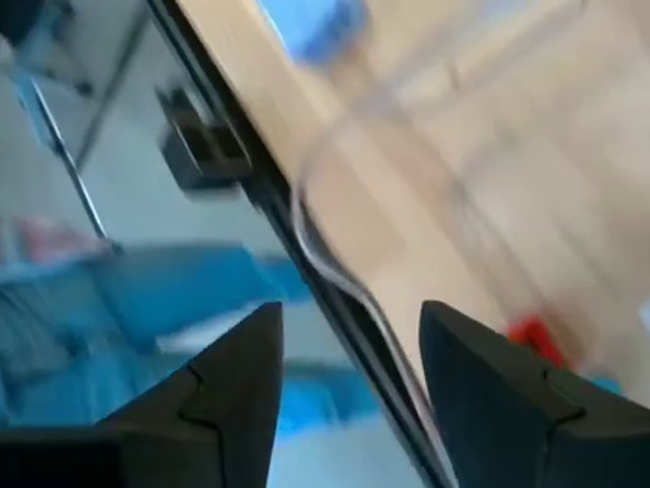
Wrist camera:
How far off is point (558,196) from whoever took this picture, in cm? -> The camera is 22.6 cm from point (558,196).
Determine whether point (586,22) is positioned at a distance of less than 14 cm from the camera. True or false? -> False.
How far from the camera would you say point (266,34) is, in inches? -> Maybe 12.8 in.
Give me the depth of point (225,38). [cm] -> Estimated at 35.3 cm.
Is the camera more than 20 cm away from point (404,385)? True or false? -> True.
